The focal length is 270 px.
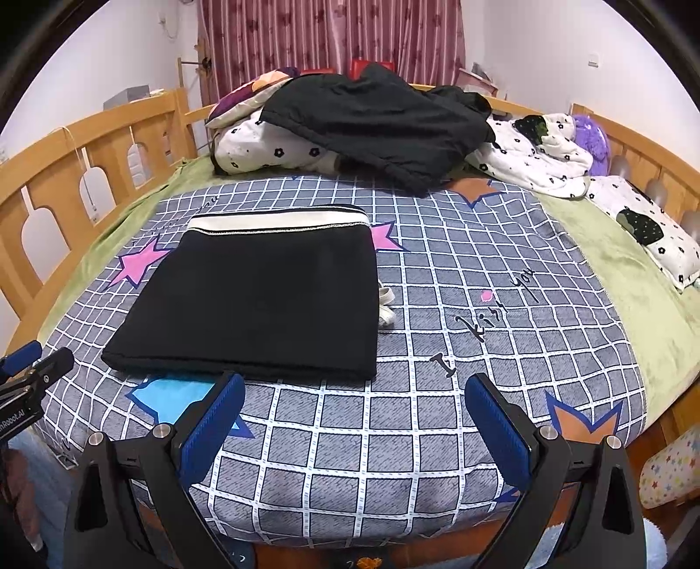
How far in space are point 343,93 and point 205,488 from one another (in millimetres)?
780

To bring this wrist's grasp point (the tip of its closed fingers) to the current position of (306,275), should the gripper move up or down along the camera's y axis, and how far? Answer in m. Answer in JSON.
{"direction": "up", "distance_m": 0.061}

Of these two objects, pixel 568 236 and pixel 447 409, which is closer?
pixel 447 409

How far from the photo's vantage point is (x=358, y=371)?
9.24 inches

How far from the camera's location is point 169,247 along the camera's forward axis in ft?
1.459

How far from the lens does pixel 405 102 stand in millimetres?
497

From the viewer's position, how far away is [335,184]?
0.583 meters

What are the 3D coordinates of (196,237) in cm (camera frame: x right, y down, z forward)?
(-24.8, -9.5, 36.2)

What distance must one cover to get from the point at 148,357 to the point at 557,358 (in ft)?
1.502

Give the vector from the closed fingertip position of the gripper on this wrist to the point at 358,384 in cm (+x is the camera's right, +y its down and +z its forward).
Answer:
(0.2, 4.5, 11.8)

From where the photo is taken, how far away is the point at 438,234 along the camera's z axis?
437mm

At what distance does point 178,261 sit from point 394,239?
338mm

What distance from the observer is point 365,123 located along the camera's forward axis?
0.502 metres

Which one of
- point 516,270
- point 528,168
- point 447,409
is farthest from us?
point 528,168

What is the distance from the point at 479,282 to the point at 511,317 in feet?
0.236

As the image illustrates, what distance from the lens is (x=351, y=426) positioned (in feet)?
0.697

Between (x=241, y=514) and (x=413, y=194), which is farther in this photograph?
(x=413, y=194)

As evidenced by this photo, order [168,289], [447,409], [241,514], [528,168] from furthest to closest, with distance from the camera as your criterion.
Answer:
1. [528,168]
2. [168,289]
3. [447,409]
4. [241,514]

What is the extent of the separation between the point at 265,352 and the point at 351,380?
85 millimetres

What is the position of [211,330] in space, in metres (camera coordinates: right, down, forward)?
(-0.146, 0.033, 0.245)

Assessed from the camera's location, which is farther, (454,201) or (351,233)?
(454,201)

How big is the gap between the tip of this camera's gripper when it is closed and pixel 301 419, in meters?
0.123

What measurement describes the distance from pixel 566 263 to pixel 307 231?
45.0 centimetres

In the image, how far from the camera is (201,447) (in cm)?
6.5

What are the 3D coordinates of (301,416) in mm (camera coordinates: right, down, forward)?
(-48, 105, 220)

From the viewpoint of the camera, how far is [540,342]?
26.6 centimetres

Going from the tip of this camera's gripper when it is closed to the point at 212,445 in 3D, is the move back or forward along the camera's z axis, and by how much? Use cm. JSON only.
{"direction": "back", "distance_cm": 5.8}
